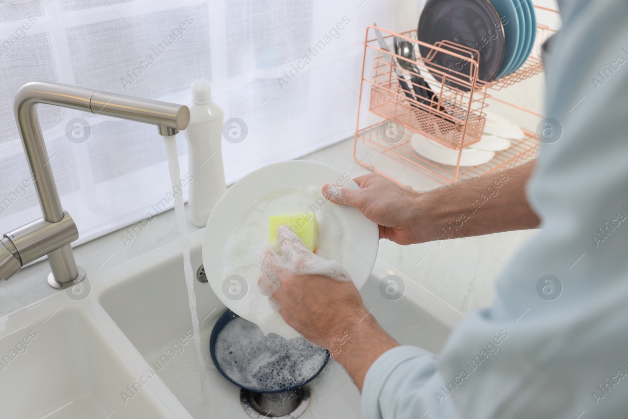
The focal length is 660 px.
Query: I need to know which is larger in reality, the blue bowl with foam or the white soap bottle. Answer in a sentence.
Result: Between the white soap bottle and the blue bowl with foam, the bigger item is the white soap bottle.
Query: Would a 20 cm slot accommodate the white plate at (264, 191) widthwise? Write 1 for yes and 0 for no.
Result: 0
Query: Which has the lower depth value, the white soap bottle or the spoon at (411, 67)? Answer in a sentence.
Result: Comparing the white soap bottle with the spoon at (411, 67), the nearer to the camera is the white soap bottle.
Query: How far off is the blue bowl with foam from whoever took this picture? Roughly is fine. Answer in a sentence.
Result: Seen from the camera, the blue bowl with foam lies at a depth of 106 cm.
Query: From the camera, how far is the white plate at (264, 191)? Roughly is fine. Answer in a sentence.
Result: The white plate at (264, 191) has a depth from the camera of 98 cm.
